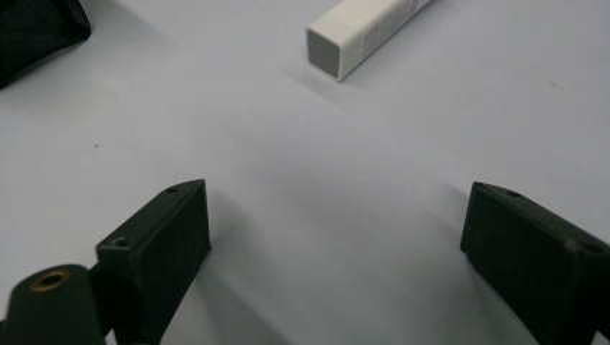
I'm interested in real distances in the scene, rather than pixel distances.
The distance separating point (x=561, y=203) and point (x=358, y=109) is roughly 77 mm.
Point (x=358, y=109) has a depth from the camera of 125 mm.
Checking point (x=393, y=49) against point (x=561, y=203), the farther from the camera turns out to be point (x=393, y=49).
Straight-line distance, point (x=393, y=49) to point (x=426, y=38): 18 mm.
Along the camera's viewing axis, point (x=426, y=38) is 145 mm out.
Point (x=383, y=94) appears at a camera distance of 129 mm.
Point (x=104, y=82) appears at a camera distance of 135 mm.
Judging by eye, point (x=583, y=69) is 133 mm from the camera.
